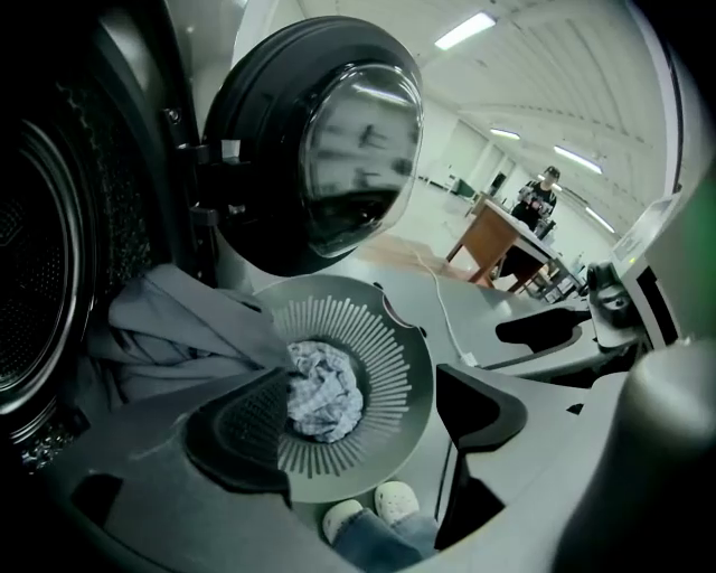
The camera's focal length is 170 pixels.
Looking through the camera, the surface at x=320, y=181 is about 0.17 meters away.
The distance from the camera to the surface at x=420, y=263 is 1.16 meters.
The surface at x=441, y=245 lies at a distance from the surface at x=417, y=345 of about 1.91 meters.
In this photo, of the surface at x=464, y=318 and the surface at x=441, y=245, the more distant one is the surface at x=441, y=245.
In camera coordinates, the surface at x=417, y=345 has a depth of 0.29 meters.
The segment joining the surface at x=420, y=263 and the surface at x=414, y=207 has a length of 1.92 meters.
